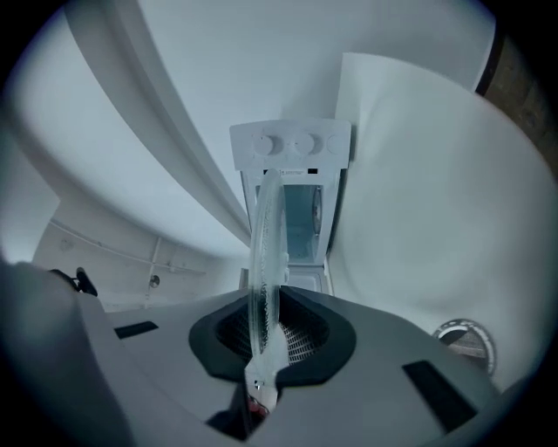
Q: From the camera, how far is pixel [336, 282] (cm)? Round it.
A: 35
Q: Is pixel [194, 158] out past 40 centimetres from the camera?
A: Yep
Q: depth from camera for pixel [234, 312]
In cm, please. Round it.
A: 7
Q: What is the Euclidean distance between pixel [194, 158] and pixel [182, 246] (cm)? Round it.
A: 242
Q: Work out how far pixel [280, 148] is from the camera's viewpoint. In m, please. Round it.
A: 0.24
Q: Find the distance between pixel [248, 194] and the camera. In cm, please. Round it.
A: 34
